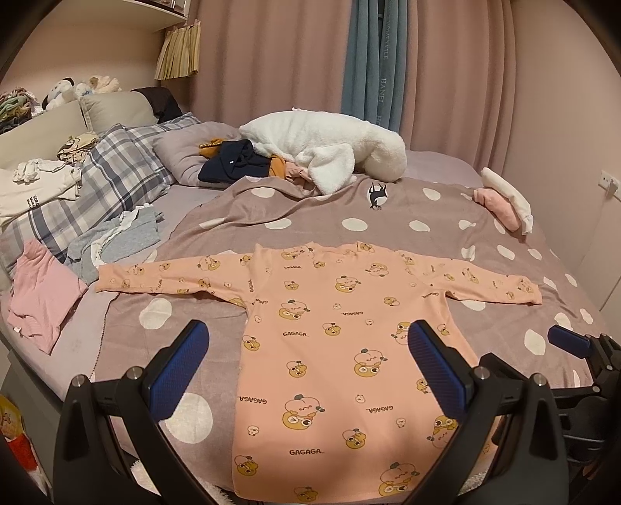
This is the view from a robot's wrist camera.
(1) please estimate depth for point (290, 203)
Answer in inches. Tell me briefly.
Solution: 26.5 inches, roughly.
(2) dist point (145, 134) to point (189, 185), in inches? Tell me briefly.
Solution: My estimate is 13.2 inches.
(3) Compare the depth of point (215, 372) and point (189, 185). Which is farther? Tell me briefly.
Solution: I think point (189, 185).
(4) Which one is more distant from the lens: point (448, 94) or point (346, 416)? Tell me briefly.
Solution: Point (448, 94) is further.
